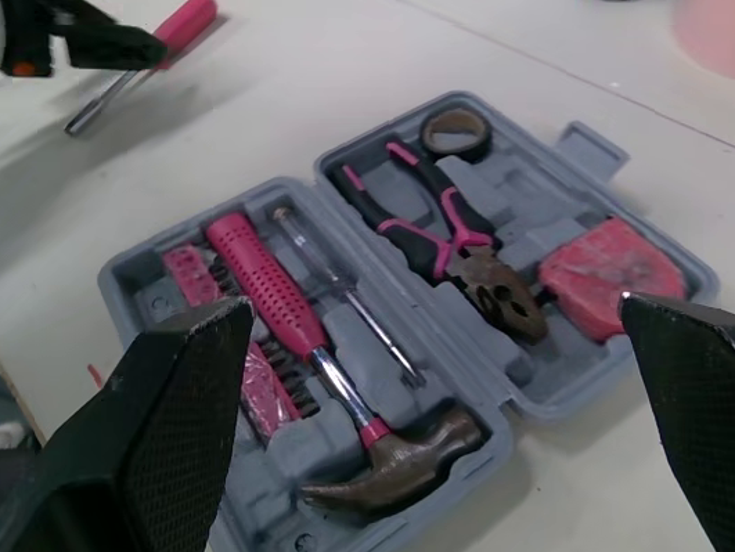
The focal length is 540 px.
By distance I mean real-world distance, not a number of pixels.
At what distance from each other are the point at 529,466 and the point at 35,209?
1.088 feet

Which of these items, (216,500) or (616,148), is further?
(616,148)

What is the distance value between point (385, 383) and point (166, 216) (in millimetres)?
181

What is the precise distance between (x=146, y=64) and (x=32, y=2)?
7.3 cm

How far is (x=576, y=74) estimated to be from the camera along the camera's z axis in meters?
0.365

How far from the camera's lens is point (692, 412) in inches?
3.04

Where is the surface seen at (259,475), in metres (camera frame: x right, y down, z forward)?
(-0.043, 0.080, 0.219)

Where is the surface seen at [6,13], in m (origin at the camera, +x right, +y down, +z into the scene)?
(-0.209, -0.152, 0.315)

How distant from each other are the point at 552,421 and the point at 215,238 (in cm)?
19.4

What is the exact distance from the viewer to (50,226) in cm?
33.9

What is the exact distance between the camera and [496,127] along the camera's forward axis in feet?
1.053

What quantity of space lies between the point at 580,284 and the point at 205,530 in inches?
8.12

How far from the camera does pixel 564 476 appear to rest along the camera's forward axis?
0.207 metres

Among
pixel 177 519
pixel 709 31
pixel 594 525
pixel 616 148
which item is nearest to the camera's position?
pixel 177 519

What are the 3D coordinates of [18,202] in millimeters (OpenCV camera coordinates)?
(-227, -48, 356)

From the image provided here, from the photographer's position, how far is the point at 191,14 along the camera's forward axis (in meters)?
0.439

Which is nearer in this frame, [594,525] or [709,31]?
[594,525]

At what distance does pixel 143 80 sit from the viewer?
41.9cm

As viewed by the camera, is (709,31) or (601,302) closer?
(601,302)

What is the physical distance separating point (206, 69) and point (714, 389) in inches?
16.70

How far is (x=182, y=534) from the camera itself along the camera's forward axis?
0.069 metres

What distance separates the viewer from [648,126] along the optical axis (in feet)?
1.063

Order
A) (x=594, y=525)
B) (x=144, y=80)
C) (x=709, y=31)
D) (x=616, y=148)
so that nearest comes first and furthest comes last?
(x=594, y=525), (x=616, y=148), (x=709, y=31), (x=144, y=80)
